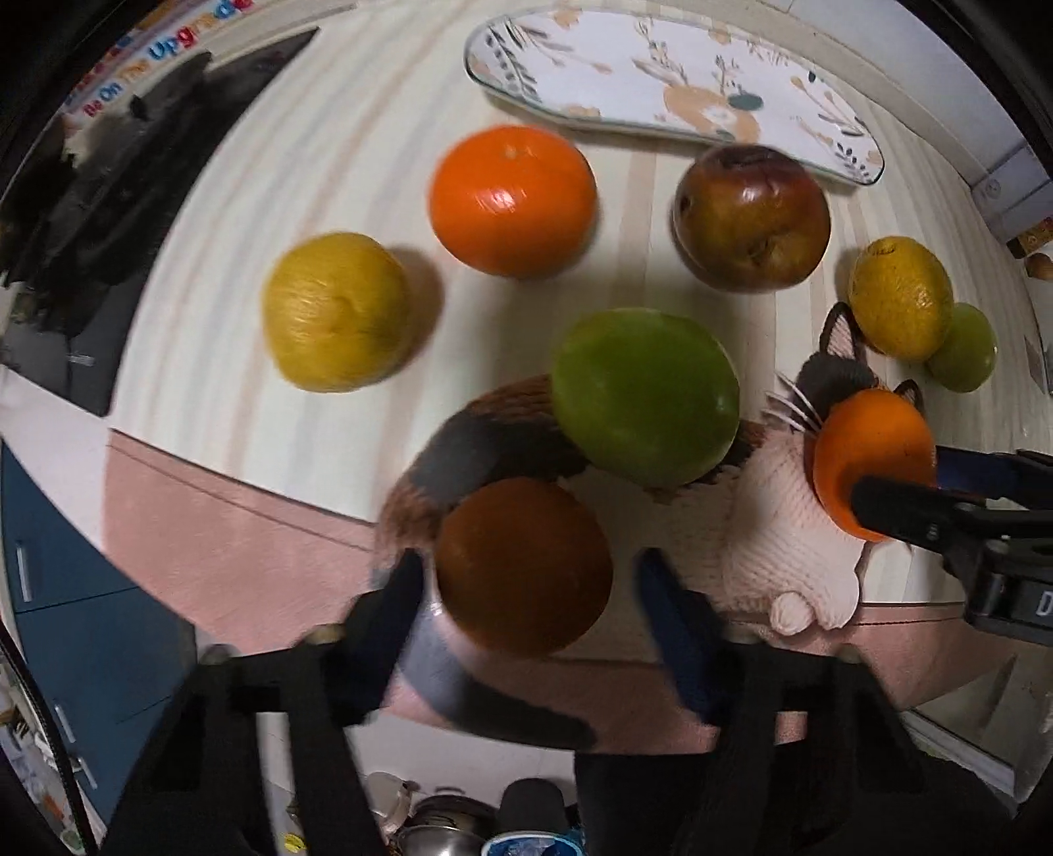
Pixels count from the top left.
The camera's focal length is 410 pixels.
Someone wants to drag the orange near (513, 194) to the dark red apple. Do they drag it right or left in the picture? right
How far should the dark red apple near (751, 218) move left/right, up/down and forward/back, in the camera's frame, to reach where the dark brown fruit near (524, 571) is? left by 3.0 in, down by 4.3 in, back by 0.1 in
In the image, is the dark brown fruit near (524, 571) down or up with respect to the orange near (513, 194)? down
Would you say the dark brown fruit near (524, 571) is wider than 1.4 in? yes
